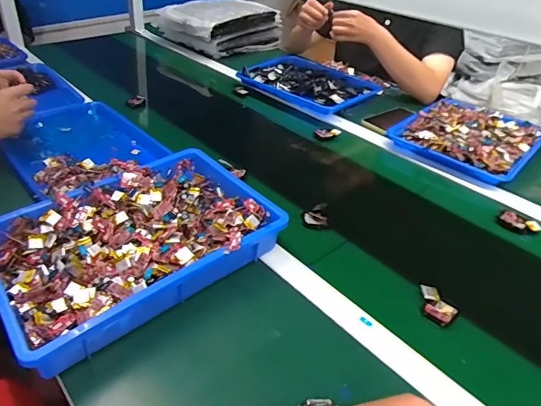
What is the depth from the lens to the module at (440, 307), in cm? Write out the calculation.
Edge pixels: (419, 285), (454, 320)
Real size parallel to the image plane ≈ 6.5 cm
Size in pixels = √((454 − 419)² + (320 − 285)²) = 49 px
Focal length ≈ 420 px
Depth = focal length × real size ÷ size in pixels = 420 × 6.5 ÷ 49 = 55.7 cm
